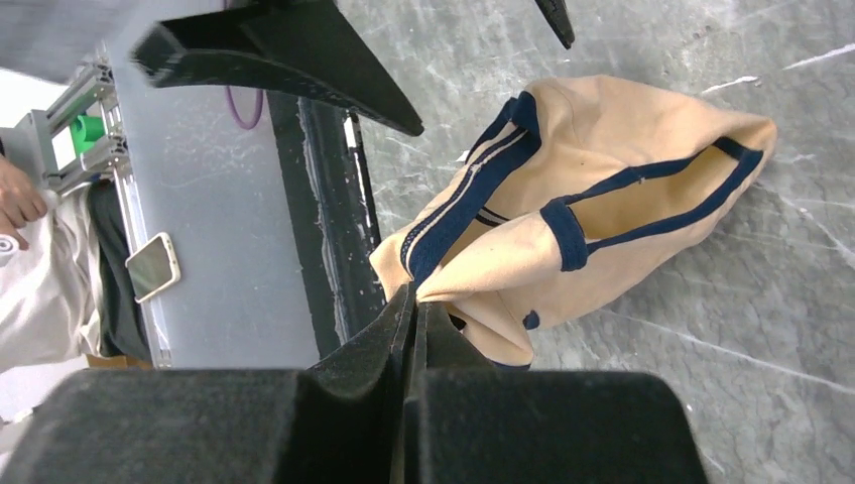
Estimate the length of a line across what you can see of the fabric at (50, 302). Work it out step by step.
Real size ~ 32.7 cm
Endpoints: (50, 212), (50, 362)
Apparent size = 362 - 212 = 150 px
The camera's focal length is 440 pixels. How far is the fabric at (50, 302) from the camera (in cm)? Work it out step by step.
Depth = focal length * real size / apparent size = 440 * 32.7 / 150 = 95.9 cm
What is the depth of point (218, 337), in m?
0.640
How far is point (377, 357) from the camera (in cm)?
8.5
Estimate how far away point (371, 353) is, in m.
0.086
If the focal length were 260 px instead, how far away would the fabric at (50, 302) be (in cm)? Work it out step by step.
Depth = focal length * real size / apparent size = 260 * 32.7 / 150 = 56.7 cm
